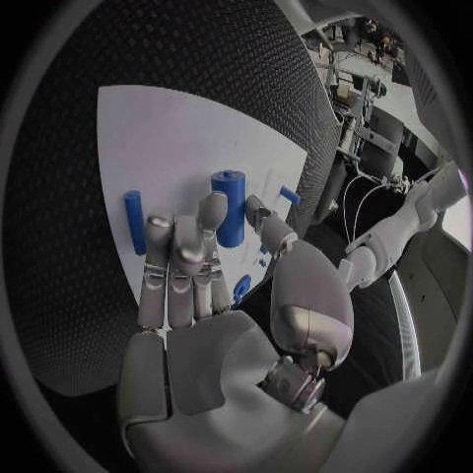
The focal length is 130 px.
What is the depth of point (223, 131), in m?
0.128
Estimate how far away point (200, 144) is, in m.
0.119
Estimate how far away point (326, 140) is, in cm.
33.7
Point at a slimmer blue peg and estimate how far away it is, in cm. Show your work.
Location: (134, 222)
Edges: (131, 191), (139, 255)
Apparent span = √((139 − 131)² + (255 − 191)²) = 64 px
True span ≈ 4.9 cm
Distance = focal length × true span / apparent span = 130 × 4.9 / 64 = 10.0 cm
